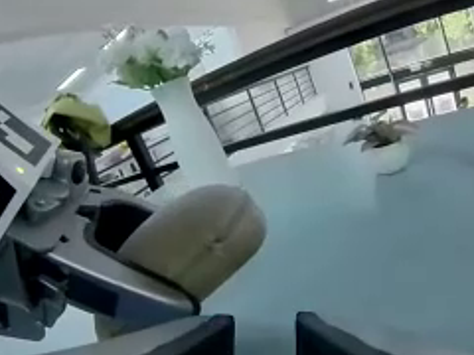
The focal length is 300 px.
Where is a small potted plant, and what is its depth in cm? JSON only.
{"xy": [384, 148], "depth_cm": 37.9}
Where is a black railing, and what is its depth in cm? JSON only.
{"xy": [423, 4], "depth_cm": 56.0}
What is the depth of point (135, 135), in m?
1.081
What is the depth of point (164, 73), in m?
0.487
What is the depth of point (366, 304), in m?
0.209
